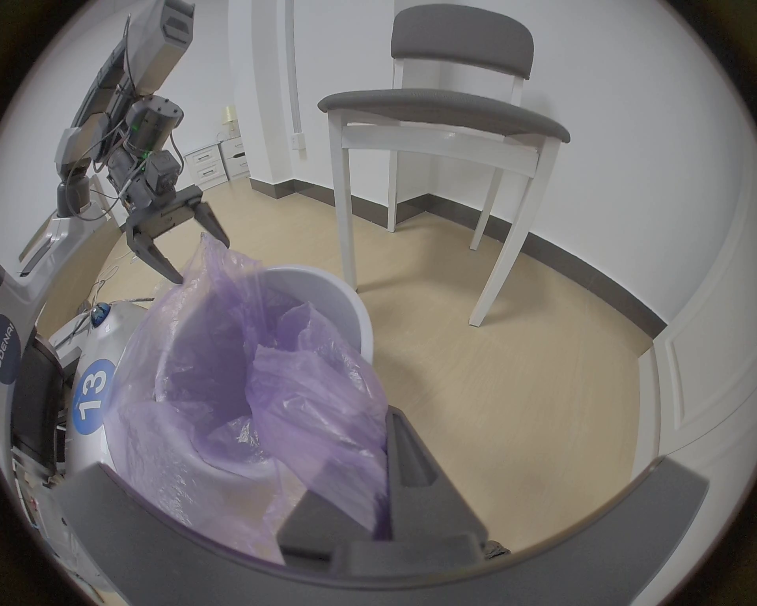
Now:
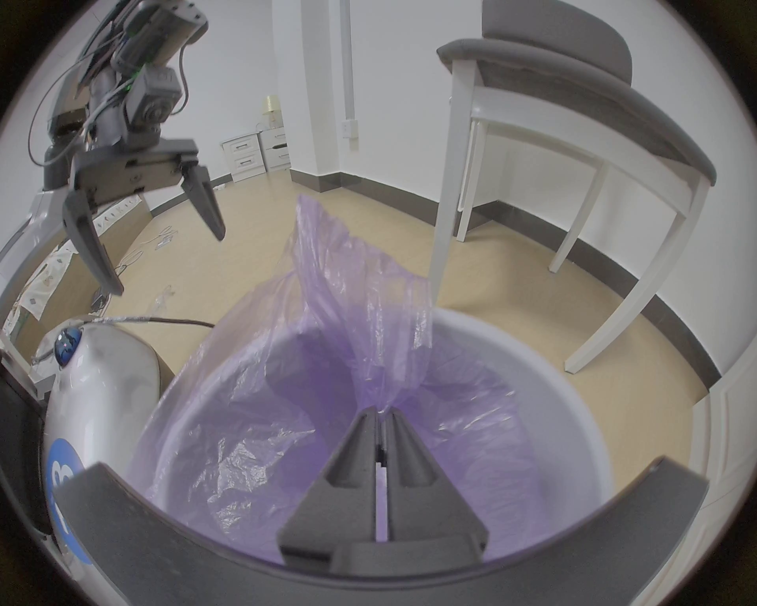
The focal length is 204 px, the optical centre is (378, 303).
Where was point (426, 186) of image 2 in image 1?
[365, 188]
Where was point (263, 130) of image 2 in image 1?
[224, 140]
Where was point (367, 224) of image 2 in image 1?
[313, 225]
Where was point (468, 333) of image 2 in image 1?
[306, 274]
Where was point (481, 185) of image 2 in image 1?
[404, 184]
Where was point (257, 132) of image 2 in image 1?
[218, 142]
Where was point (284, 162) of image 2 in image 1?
[244, 170]
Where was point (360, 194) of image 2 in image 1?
[311, 198]
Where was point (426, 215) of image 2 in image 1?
[364, 213]
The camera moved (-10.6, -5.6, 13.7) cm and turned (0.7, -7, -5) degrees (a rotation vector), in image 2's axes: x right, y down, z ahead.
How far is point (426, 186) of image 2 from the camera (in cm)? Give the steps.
In image 1: (365, 188)
Lens distortion: too large to triangulate
Estimated depth ≈ 65.3 cm
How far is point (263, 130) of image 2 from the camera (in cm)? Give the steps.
In image 1: (224, 140)
Lens distortion: too large to triangulate
Estimated depth ≈ 153.0 cm
